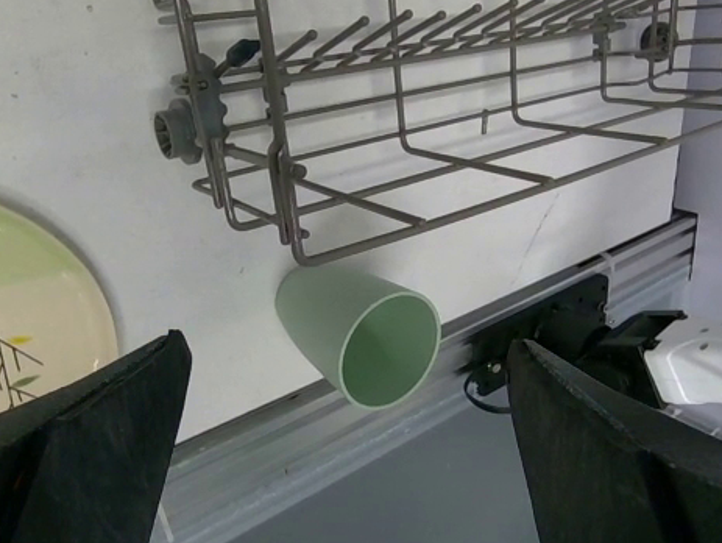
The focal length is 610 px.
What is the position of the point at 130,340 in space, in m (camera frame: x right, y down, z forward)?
(-0.145, 0.044, 0.385)

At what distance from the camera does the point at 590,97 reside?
0.572 m

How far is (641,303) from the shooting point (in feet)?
2.433

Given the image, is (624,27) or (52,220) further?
(624,27)

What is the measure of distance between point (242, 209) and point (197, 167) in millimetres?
39

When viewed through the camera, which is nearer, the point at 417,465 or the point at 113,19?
the point at 113,19

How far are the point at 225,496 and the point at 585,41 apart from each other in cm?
47.7

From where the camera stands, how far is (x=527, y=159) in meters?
0.550

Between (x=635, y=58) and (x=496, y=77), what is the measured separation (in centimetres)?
18.4

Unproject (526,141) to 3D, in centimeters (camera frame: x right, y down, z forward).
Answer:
(14.7, -11.5, 53.9)

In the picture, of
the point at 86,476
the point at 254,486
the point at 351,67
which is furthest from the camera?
the point at 254,486

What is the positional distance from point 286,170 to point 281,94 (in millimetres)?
158

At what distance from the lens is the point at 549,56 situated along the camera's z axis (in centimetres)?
50.9

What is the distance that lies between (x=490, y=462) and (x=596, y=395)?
1.926ft

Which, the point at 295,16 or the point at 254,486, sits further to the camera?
the point at 254,486

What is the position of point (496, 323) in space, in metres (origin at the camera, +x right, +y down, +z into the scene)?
(0.130, 0.050, 0.584)

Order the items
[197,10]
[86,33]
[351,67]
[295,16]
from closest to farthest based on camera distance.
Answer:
[86,33]
[197,10]
[295,16]
[351,67]

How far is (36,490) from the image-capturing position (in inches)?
3.28

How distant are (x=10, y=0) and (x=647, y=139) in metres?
0.573

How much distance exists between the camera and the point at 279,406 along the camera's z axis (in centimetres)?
46.8

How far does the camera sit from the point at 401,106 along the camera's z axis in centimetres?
43.9

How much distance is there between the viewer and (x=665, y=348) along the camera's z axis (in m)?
0.480

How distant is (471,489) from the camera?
64.7 cm
